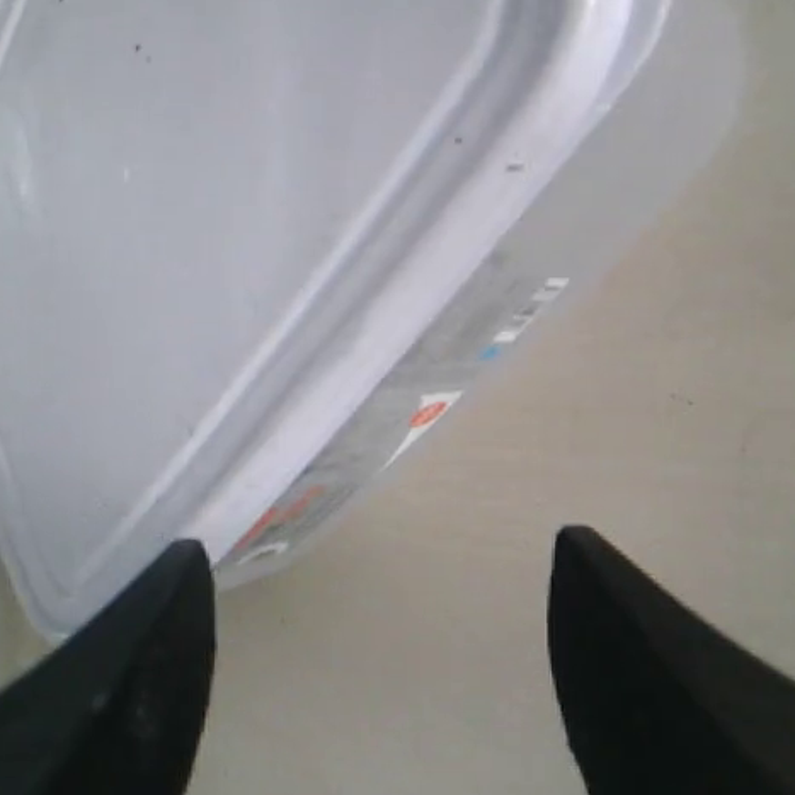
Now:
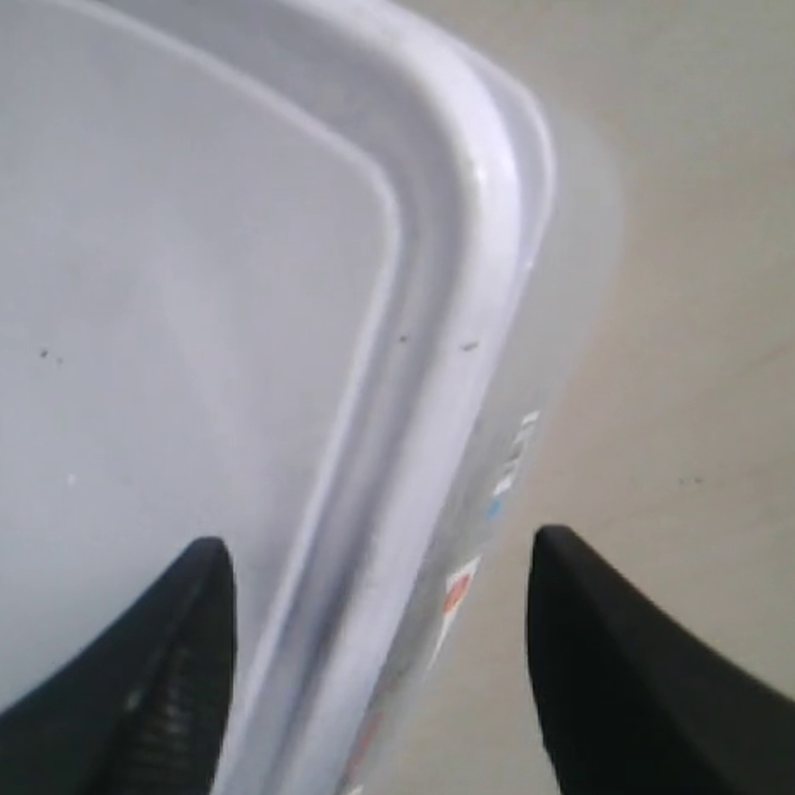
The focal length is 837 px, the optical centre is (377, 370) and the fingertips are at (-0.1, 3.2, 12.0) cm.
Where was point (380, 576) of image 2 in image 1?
[355, 351]
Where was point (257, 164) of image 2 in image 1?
out of view
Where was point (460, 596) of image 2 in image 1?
[431, 419]
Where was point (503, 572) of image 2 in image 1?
[477, 421]
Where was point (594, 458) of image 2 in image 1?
[600, 348]
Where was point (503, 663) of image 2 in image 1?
[445, 494]
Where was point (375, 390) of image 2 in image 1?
[413, 184]
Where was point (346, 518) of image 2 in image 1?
[346, 293]
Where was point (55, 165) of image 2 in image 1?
out of view
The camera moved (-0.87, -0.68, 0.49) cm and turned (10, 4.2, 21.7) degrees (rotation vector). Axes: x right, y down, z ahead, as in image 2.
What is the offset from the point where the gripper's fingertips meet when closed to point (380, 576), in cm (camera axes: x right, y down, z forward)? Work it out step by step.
In image 1: (355, 351)
Lens distortion: small
Without the rotation = (355, 351) rotated by (-10, -4.2, -21.7) degrees = (316, 516)
Shift in x = 316 - 380 = -64 px
Pixels from centre = 316 - 377 = -61 px
Depth = (focal length * move right - pixels from centre * move ahead) / shift = (837 * (-0.87) - (-61) * 0.49) / (-64) = (-728.19 - (-29.89)) / (-64) = -698.3 / (-64) = 10.9 cm
Right of the camera = (x - centre x) * depth / focal length = (380 - 377) * 10.9 / 837 = 0.0 cm
Down from the camera = (y - centre y) * depth / focal length = (576 - 370) * 10.9 / 837 = 2.7 cm
From the fingertips = (right, down, depth) - fingertips = (0.0, 2.7, 10.9) - (-0.1, 3.2, 12.0) = (0.1, -0.5, -1.1) cm
If I closed now, would that point be between the fingertips? yes
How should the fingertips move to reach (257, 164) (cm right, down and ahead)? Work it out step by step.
In image 1: out of view, so can't triangulate
Depth by eye: about 11.5 cm
Right of the camera = (x - centre x) * depth / focal length = (257 - 377) * 11.5 / 837 = -1.6 cm
Down from the camera = (y - centre y) * depth / focal length = (164 - 370) * 11.5 / 837 = -2.8 cm
From the fingertips = (right, down, depth) - fingertips = (-1.6, -2.8, 11.5) - (-0.1, 3.2, 12.0) = (-1.5, -6.0, -0.5) cm
If I closed now, would that point be between the fingertips? no
